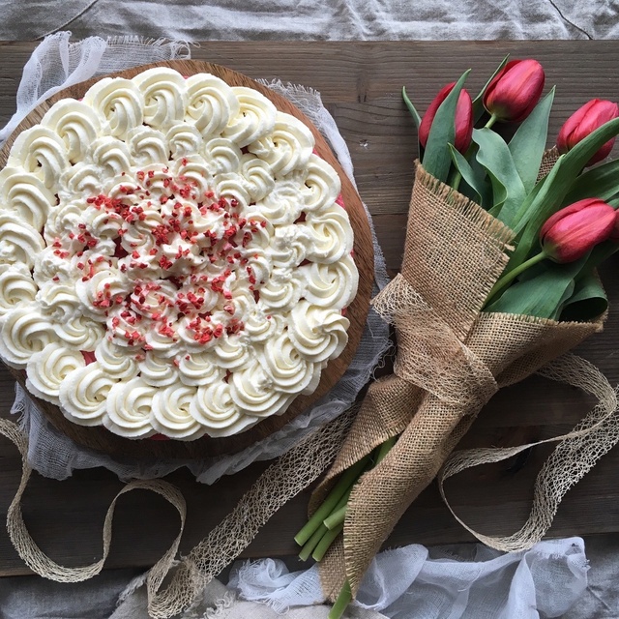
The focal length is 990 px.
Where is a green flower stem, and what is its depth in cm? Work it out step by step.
Position in the image: (331, 501)
Endpoints: (298, 544), (367, 456)
Apparent span = sqrt((367 - 298)^2 + (544 - 456)^2) = 112 px
Real span ≈ 8.2 cm
Distance = focal length * real span / apparent span = 990 * 8.2 / 112 = 72.5 cm
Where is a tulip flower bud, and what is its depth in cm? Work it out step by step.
Position in the image: (576, 229)
Endpoints: (543, 250), (612, 208)
Apparent span = sqrt((612 - 543)^2 + (250 - 208)^2) = 81 px
Real span ≈ 5.3 cm
Distance = focal length * real span / apparent span = 990 * 5.3 / 81 = 64.8 cm
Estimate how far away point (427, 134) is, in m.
0.691
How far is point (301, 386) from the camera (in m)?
0.654
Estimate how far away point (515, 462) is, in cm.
75.7
